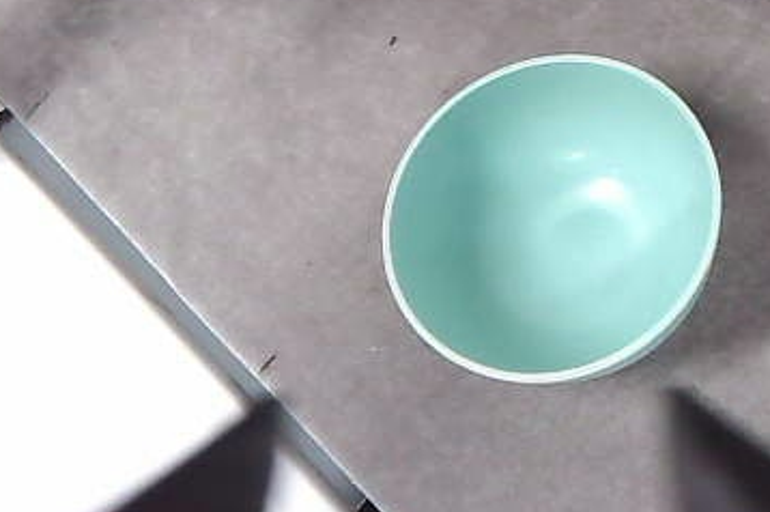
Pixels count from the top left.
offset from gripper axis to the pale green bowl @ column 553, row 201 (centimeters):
right: 3.3 and down: 7.2
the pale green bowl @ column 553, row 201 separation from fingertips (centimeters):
26.4
